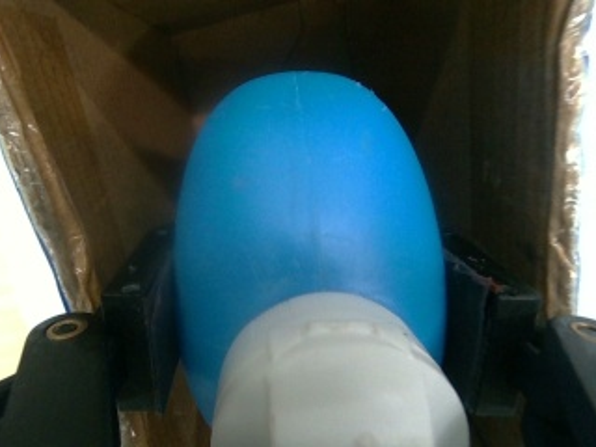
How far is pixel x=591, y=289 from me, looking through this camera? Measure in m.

0.273

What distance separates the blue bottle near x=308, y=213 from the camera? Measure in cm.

7.4

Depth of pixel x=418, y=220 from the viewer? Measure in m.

0.083

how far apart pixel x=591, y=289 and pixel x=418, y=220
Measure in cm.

25.3

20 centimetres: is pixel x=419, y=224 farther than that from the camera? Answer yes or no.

no

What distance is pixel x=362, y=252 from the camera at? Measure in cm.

7.5

